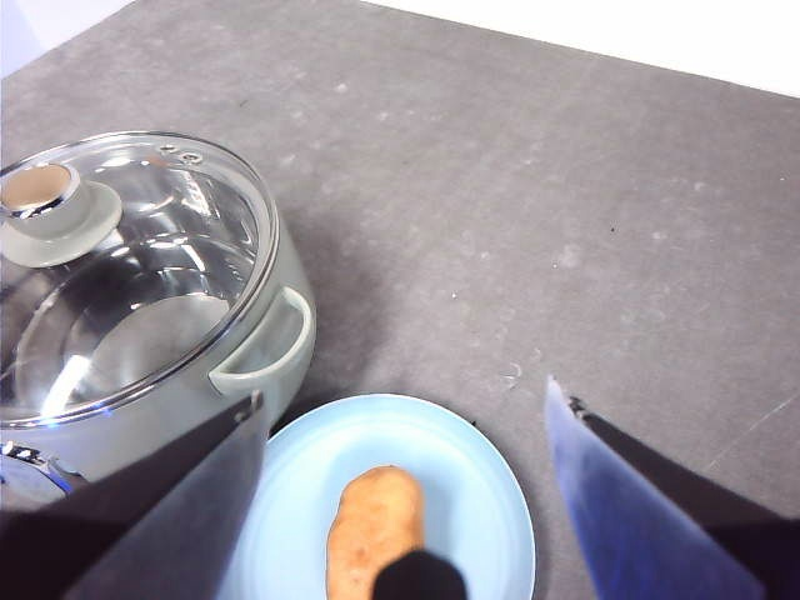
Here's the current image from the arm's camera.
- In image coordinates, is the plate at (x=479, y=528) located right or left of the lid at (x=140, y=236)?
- Right
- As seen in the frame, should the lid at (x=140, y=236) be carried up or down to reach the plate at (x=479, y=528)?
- Down
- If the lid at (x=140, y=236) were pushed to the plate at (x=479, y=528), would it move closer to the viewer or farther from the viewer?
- Closer
